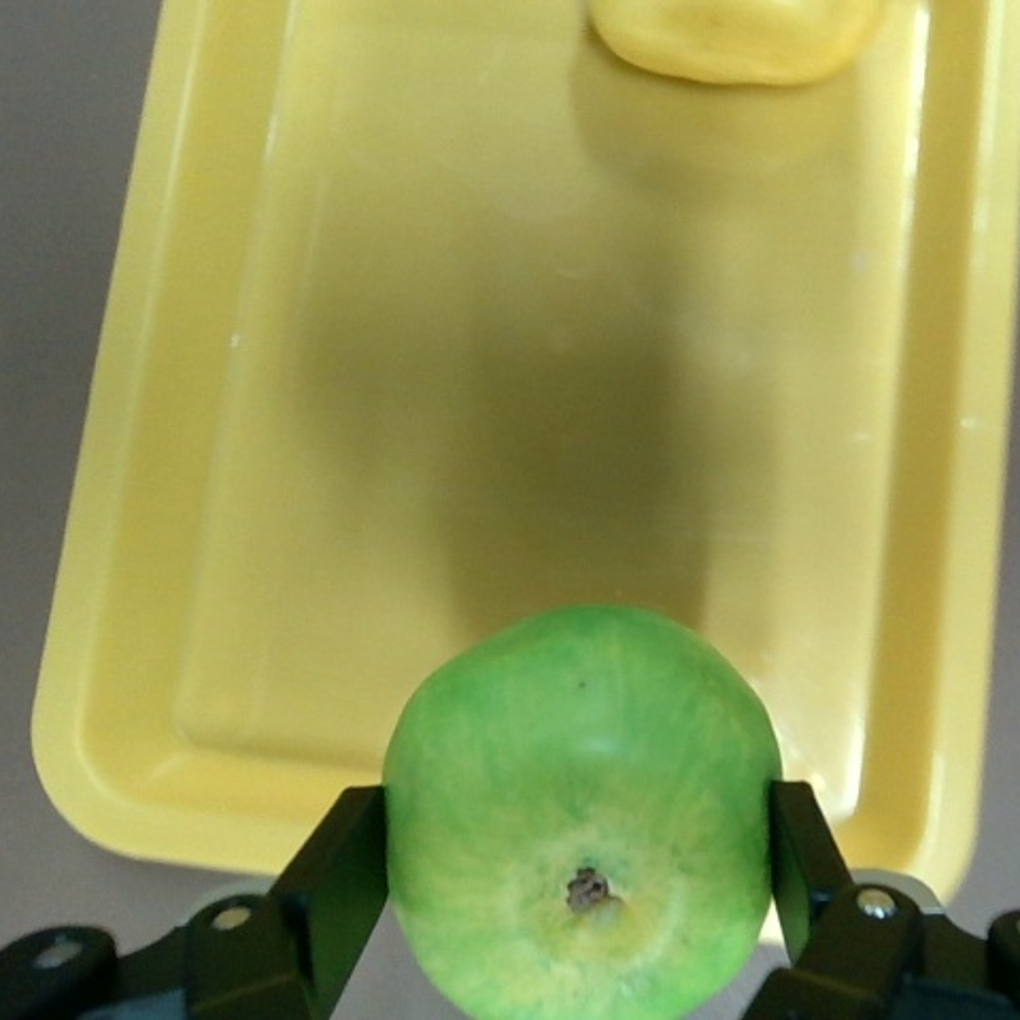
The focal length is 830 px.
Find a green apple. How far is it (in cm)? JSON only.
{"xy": [581, 770], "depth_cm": 13.2}
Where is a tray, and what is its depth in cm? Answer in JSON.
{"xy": [502, 324], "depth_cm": 26.5}
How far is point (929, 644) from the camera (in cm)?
23.5
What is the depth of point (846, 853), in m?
0.24
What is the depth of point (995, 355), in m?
0.23
